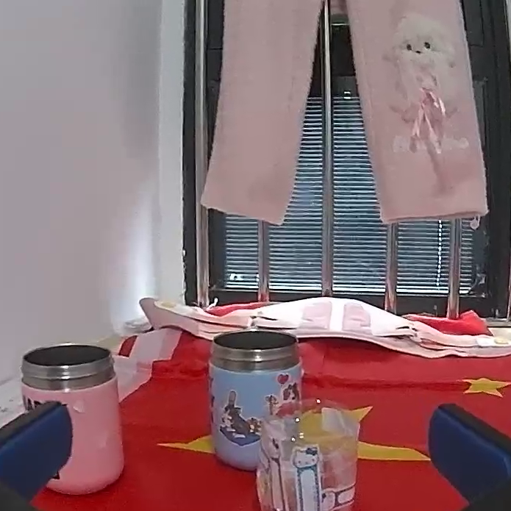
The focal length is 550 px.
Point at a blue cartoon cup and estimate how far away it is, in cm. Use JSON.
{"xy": [256, 372], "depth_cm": 45.8}
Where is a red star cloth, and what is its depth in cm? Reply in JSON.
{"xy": [174, 501], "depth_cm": 42.0}
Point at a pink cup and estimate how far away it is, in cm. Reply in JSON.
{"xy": [76, 376], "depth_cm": 40.4}
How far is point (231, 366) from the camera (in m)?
0.464
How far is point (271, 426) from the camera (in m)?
0.369
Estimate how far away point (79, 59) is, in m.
0.867
